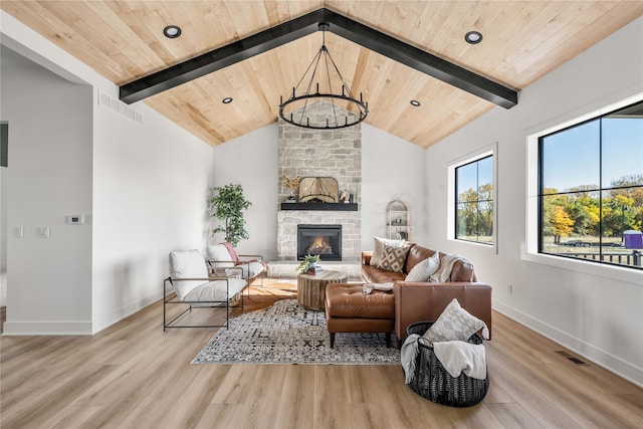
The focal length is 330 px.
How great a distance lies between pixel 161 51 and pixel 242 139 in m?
3.86

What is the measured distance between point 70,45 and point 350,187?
5.18 metres

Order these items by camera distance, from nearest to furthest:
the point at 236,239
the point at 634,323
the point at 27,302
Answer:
the point at 634,323 → the point at 27,302 → the point at 236,239

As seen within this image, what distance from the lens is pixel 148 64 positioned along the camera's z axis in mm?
3736

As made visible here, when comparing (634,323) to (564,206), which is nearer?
(634,323)

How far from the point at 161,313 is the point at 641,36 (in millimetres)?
5416

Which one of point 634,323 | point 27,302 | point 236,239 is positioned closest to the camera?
point 634,323

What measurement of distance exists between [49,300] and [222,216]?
3.37 m

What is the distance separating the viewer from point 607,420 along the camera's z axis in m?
2.07

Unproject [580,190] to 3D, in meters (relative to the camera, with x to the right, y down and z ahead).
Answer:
(2.58, -0.24, 3.32)

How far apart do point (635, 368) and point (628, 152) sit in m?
1.72

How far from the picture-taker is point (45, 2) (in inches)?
101

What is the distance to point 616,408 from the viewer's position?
219 centimetres

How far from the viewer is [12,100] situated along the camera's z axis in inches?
138

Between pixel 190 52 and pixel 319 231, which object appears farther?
pixel 319 231

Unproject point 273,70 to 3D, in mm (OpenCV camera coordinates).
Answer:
(-728, -2191, 5070)

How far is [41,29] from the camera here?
2.84m

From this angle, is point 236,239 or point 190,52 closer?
point 190,52

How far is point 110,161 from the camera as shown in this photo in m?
3.79

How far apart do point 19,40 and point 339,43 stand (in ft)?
11.4

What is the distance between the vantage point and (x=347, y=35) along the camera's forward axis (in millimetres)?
3959

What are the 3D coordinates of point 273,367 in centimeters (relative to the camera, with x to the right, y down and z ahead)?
(-40, 128, 278)

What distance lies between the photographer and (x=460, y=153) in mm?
5633
